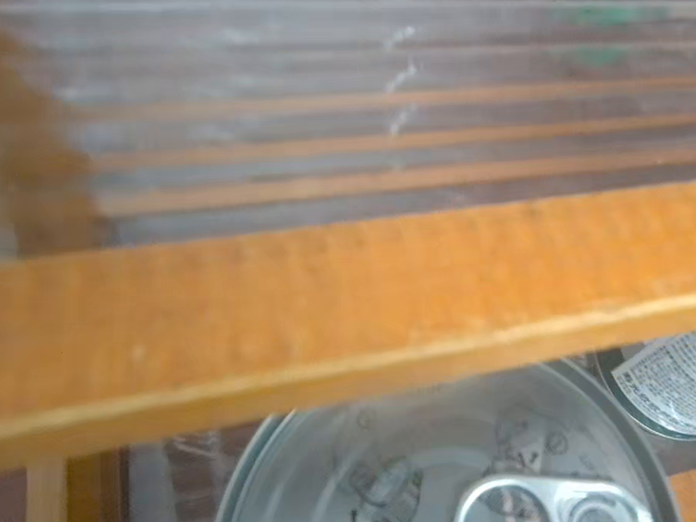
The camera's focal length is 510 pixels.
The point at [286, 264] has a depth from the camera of 64 mm.
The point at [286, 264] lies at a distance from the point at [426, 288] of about 17 mm.
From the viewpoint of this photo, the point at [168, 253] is 65 mm away.
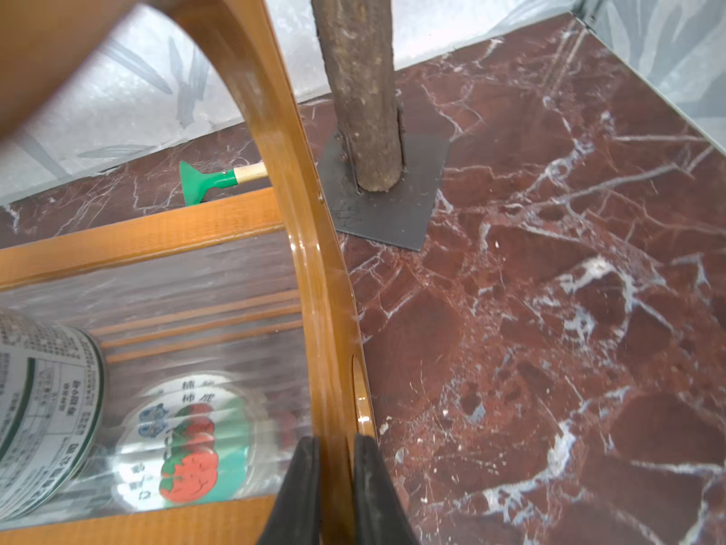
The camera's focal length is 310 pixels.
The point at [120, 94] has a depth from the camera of 375 mm.
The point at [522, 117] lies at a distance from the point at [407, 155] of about 145 mm.
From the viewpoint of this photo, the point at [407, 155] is 370 mm away.
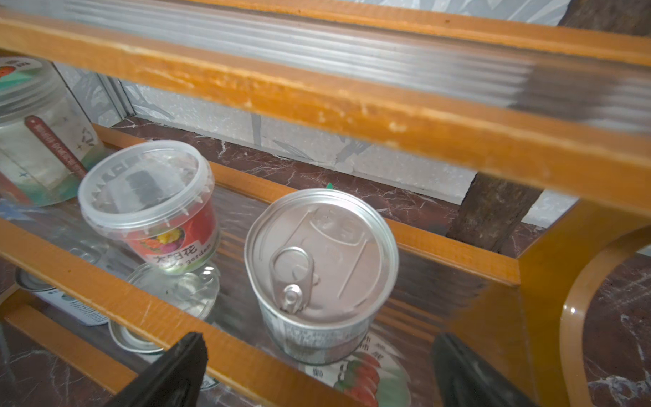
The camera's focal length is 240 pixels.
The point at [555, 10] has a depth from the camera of 306 mm.
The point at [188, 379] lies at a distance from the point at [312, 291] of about 53 mm.
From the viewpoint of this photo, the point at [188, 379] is 81 mm away.
